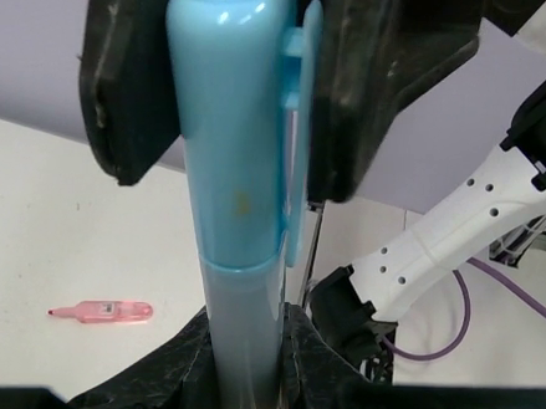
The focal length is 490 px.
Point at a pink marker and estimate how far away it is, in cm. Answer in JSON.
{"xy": [90, 312], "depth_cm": 58.1}
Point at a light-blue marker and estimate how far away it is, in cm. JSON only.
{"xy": [241, 55], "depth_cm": 5.8}
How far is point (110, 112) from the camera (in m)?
0.06
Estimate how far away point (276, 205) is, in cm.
7.5
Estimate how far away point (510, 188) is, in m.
0.40
